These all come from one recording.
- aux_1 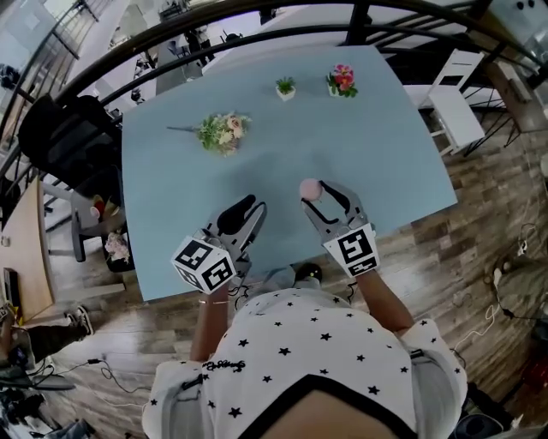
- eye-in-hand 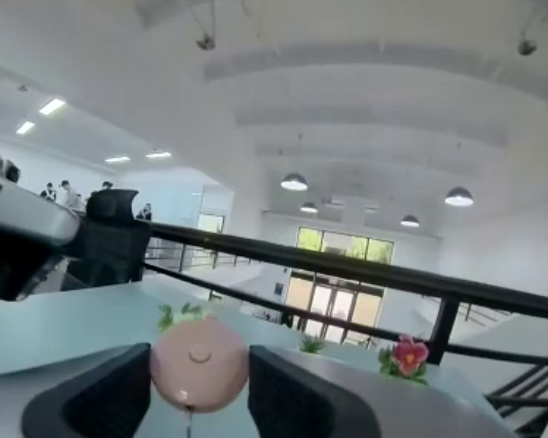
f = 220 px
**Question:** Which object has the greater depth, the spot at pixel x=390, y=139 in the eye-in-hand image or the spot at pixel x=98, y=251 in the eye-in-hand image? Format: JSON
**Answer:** {"answer": "spot at pixel x=390, y=139 in the eye-in-hand image"}

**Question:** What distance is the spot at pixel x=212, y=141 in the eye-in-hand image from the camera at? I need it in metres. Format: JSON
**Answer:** {"answer_m": 4.3}

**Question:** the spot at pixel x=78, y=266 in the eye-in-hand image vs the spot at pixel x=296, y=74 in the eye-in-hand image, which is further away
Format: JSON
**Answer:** {"answer": "spot at pixel x=296, y=74 in the eye-in-hand image"}

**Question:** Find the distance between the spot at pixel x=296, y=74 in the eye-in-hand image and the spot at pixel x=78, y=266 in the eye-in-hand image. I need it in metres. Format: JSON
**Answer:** {"answer_m": 3.9}

